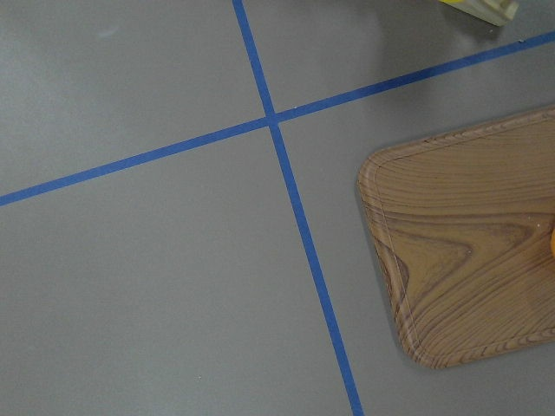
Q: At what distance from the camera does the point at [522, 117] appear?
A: about 39 cm
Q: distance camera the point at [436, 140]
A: about 39 cm
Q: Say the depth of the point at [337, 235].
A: about 40 cm
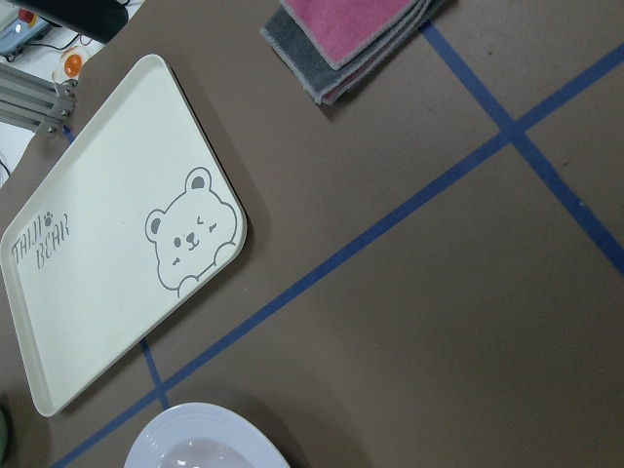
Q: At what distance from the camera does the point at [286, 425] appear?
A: about 37 cm
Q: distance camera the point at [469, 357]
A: about 30 cm
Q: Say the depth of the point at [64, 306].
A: about 55 cm
